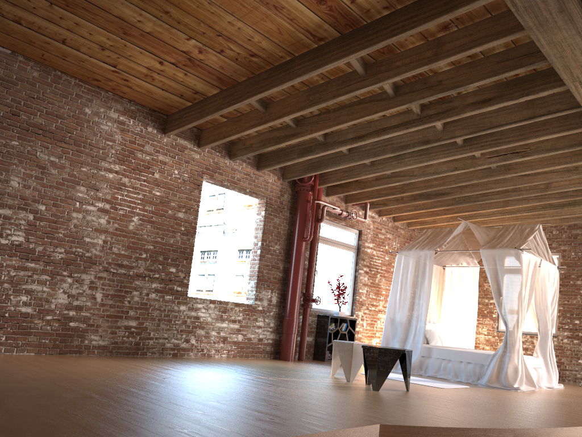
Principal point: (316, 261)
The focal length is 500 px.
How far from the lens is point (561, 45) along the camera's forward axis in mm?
4085

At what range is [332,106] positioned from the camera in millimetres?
6496

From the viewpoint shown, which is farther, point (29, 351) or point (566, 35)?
point (29, 351)

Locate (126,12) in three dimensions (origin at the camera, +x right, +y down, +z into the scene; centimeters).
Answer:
(-184, -240, 484)

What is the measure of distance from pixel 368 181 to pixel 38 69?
17.4ft

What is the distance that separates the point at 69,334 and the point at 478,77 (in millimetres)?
5533

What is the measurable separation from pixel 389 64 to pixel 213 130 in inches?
120

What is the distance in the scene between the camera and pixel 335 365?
22.2 feet

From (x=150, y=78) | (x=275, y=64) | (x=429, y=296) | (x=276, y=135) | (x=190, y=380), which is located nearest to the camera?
(x=190, y=380)

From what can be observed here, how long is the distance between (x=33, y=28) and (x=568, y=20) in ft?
16.6

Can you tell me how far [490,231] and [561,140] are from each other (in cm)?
211

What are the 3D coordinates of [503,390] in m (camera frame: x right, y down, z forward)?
(2.69, 1.84, 7.17)

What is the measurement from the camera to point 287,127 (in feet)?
23.3

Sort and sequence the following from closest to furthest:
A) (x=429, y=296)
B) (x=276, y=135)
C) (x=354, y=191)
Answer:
(x=276, y=135) → (x=429, y=296) → (x=354, y=191)

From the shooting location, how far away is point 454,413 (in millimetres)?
4598

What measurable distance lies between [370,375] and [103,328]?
345 cm

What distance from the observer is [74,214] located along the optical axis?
6168 millimetres

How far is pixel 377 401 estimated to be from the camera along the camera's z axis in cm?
485

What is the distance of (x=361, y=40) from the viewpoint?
478 cm

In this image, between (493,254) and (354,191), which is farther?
(354,191)

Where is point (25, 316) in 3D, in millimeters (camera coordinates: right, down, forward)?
(-3336, 628, 5758)

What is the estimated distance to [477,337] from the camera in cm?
1150
